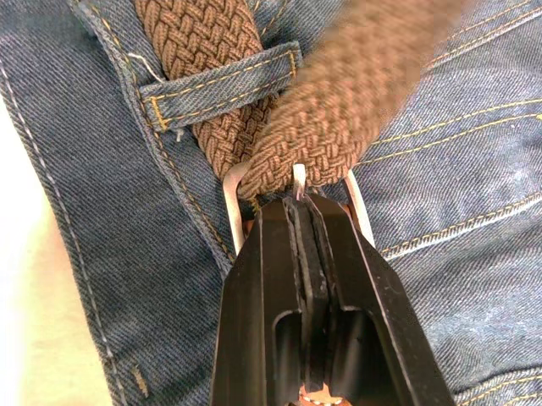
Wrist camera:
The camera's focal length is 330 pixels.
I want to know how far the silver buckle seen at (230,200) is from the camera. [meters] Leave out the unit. 0.103
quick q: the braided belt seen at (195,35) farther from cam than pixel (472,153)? No.
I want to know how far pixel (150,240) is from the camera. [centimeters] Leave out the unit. 10.6
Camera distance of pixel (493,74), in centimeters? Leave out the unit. 14.6
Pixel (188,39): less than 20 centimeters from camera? Yes.
